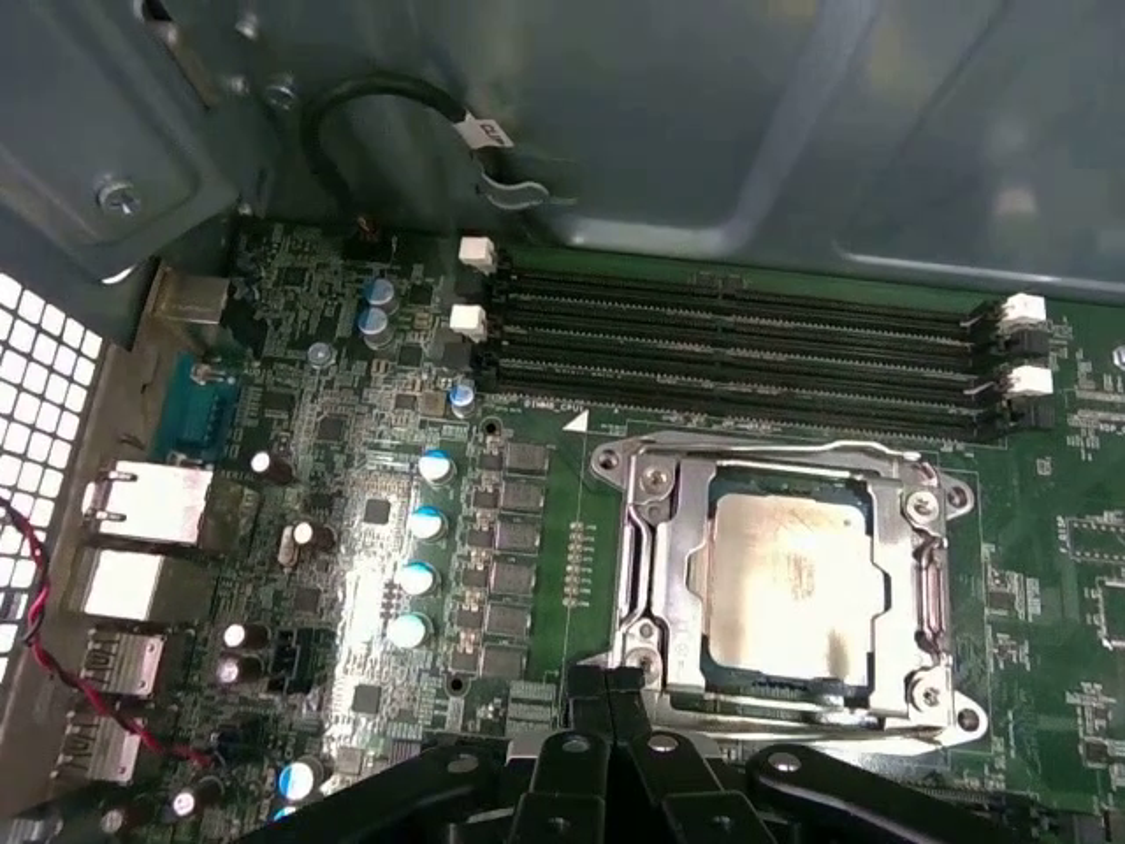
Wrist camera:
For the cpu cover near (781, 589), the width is 46 millimeters.
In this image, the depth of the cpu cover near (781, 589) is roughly 171 millimeters.
